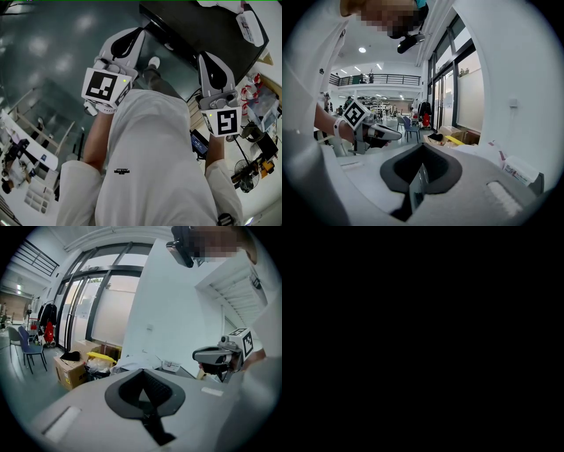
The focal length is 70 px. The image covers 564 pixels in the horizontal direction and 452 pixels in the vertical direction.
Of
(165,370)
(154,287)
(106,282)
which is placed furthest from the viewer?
(106,282)

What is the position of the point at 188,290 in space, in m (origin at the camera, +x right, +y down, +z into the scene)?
(0.959, -0.983, 1.039)

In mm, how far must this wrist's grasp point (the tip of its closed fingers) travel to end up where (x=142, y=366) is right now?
314

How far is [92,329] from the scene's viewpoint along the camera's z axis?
4.358ft

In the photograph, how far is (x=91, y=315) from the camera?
4.204 feet

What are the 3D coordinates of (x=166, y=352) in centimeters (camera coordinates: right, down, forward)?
(41.9, 25.5, 109.6)

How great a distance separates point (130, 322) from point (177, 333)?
832 millimetres

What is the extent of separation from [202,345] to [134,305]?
1.575 meters

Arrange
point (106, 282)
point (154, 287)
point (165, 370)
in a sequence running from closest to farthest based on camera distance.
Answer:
point (165, 370) < point (154, 287) < point (106, 282)

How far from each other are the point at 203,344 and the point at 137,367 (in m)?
1.522

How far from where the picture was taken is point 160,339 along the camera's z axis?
107.9 centimetres

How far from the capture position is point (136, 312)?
1.038 metres

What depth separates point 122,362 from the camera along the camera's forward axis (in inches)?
17.24

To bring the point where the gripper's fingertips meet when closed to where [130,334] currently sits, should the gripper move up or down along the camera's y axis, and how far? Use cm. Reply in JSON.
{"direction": "up", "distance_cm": 11.9}

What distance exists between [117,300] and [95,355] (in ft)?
4.061

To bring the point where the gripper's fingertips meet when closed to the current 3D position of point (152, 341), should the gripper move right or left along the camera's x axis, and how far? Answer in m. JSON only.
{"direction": "right", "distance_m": 0.167}

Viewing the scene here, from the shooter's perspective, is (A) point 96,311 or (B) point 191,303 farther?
(A) point 96,311

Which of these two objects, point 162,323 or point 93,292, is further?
point 93,292

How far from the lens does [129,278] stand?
132.7 centimetres

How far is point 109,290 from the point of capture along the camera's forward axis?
1.319 meters

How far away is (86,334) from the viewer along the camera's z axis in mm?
1306

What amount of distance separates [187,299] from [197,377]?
1753 mm

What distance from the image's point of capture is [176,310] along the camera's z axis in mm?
1058

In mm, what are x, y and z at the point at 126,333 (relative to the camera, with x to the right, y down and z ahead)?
(-239, -79, 1022)

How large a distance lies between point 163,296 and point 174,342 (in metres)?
0.837

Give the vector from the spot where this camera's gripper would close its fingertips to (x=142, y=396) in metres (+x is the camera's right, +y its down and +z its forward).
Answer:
(-0.008, 0.191, 0.116)

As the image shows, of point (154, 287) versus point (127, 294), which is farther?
point (127, 294)
